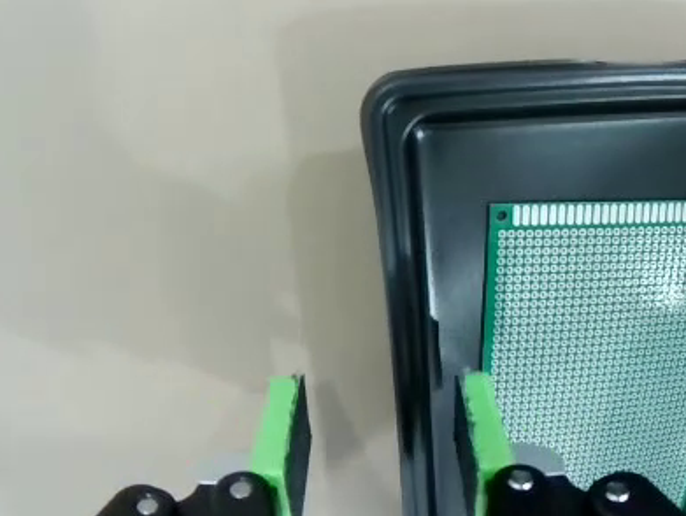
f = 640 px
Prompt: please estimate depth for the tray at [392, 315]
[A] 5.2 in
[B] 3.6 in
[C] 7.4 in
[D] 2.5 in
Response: [A] 5.2 in

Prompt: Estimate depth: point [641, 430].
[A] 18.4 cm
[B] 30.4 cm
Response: [A] 18.4 cm

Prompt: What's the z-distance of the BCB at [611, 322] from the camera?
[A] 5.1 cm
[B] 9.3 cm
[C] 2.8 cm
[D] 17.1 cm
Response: [D] 17.1 cm

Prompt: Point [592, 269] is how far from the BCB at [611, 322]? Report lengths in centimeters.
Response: 1.8 cm

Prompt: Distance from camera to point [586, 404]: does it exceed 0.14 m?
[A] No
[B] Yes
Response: [B] Yes

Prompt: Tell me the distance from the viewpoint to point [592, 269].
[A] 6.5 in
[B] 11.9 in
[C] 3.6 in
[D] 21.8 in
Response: [A] 6.5 in

